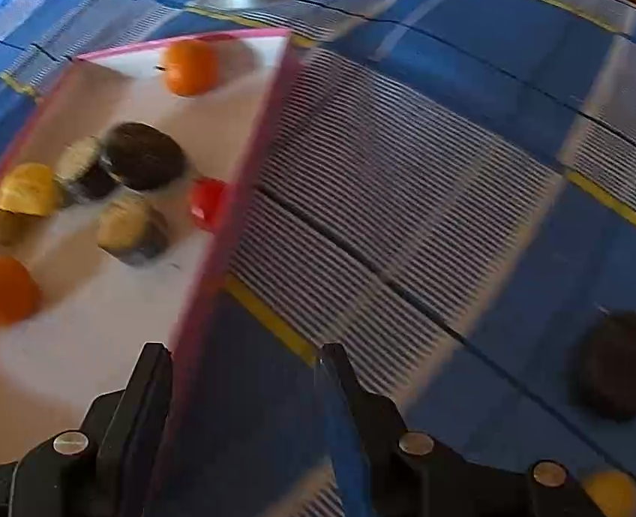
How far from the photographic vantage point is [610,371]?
149 millimetres

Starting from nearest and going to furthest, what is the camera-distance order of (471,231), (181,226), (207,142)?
(471,231)
(181,226)
(207,142)

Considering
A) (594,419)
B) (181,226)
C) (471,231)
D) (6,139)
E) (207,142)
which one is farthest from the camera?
(6,139)

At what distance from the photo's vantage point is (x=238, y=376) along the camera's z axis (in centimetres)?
19.1

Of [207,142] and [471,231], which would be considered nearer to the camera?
[471,231]

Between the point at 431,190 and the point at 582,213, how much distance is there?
0.262 feet

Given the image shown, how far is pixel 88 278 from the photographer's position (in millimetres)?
227

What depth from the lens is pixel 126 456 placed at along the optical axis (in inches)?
2.87

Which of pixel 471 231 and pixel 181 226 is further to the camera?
pixel 181 226

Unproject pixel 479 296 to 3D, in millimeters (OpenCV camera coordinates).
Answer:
(71, 17, 194)

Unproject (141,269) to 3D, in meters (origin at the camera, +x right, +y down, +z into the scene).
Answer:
(-0.090, 0.006, 0.223)

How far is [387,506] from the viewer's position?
2.76 inches

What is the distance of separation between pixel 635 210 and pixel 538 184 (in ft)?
0.19

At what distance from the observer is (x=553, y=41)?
0.26 m

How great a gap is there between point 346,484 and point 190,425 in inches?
4.71

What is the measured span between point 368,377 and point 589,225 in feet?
0.43

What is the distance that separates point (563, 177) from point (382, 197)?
0.10m

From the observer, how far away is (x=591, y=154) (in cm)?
21.6

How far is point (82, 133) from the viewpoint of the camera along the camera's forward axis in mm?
293

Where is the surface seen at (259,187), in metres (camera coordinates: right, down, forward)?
(-0.031, -0.037, 0.239)

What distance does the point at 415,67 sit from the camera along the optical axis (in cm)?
26.1

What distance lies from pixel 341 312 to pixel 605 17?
29.8cm

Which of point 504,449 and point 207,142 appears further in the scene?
point 207,142
